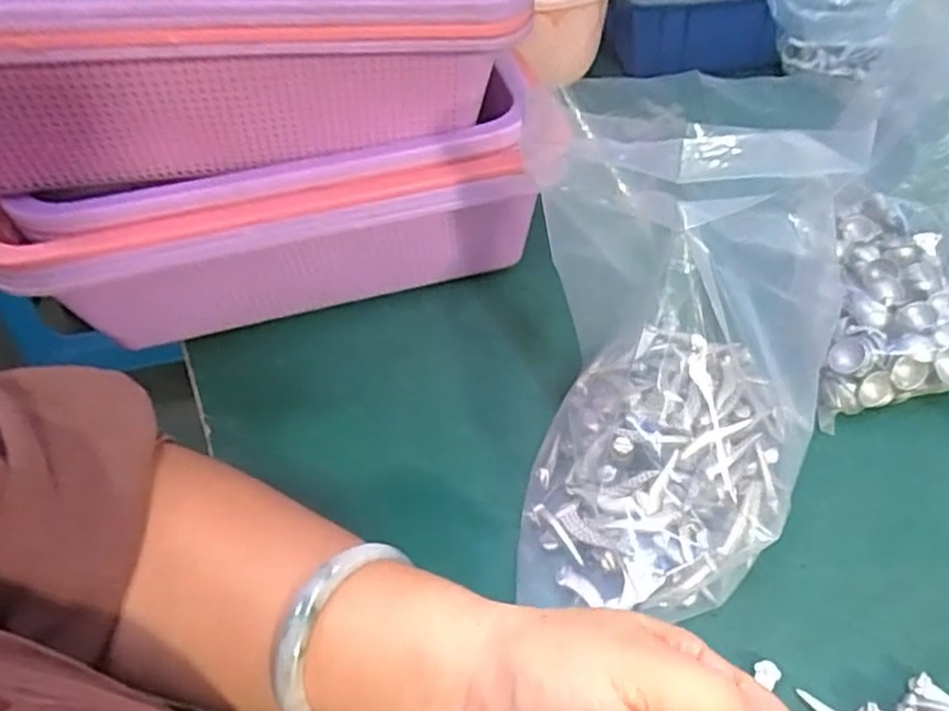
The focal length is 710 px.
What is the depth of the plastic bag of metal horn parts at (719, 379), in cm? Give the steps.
Opposite edges: (701, 73), (676, 619)
Physical size ≈ 25.0 cm
Size in the image = √((701 − 676)² + (619 − 73)²) = 547 px
Depth = focal length × physical size / size in the image = 710 × 25.0 / 547 = 32.4 cm
